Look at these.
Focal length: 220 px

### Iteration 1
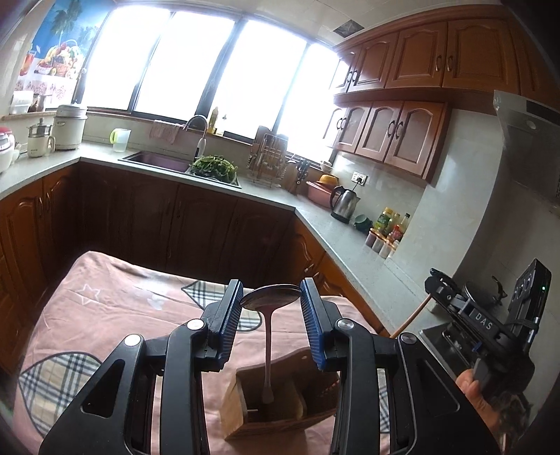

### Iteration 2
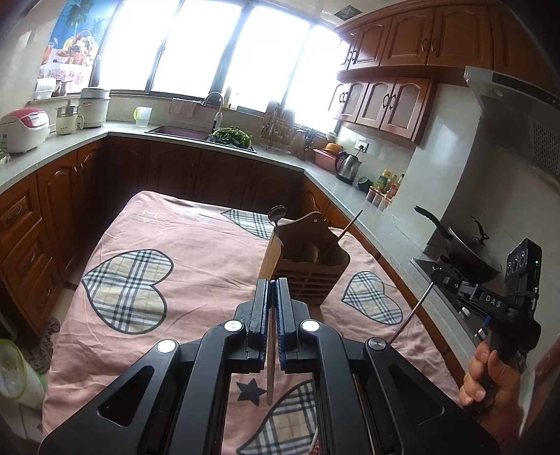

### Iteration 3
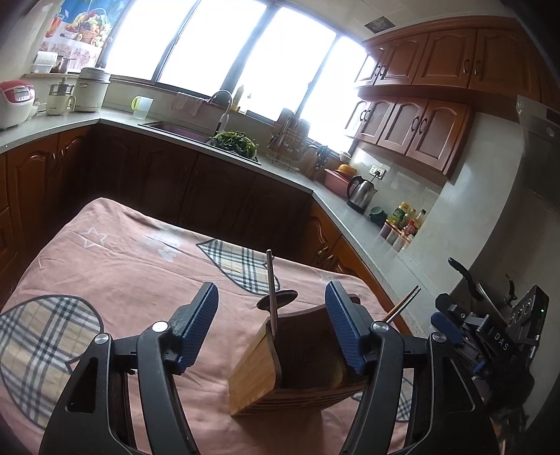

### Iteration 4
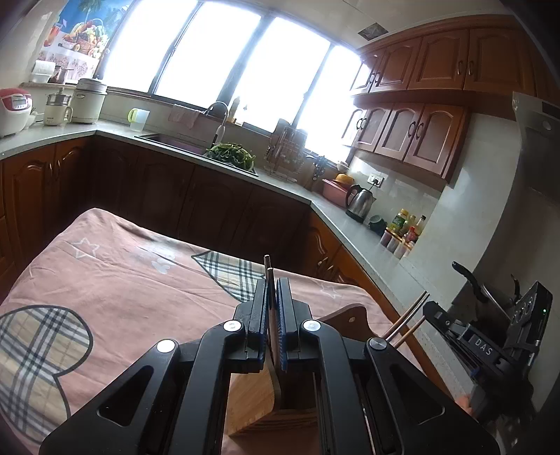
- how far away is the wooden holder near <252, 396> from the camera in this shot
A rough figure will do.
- 145 millimetres.
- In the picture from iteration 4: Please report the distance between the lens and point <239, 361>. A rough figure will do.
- 67 millimetres.
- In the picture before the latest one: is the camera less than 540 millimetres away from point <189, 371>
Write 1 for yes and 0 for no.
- 1
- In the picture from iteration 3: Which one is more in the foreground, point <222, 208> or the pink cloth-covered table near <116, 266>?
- The pink cloth-covered table near <116, 266>.
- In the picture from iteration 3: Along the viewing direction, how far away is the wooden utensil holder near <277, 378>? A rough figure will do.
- 139 millimetres.
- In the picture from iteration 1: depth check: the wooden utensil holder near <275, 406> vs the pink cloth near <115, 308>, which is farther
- The pink cloth.
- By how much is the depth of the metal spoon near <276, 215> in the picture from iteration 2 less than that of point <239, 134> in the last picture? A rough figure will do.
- 1182 millimetres.
